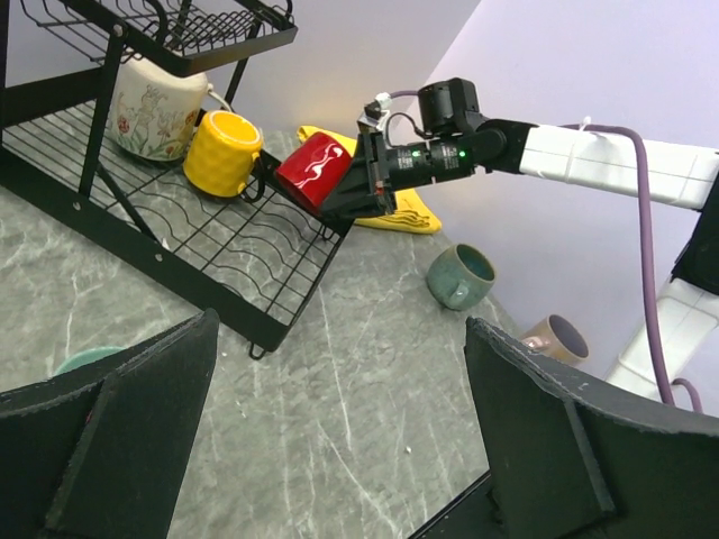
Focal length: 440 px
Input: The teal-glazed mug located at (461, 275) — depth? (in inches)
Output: It's roughly 28.2 in from the lens.
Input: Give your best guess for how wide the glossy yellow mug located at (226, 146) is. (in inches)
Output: I'd put it at 3.2 in.
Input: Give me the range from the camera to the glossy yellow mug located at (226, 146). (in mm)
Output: Looks like 555 mm.
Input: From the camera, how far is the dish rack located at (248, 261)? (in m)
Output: 0.591 m.
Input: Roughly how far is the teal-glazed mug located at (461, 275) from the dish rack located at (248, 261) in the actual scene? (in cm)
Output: That's roughly 33.9 cm.
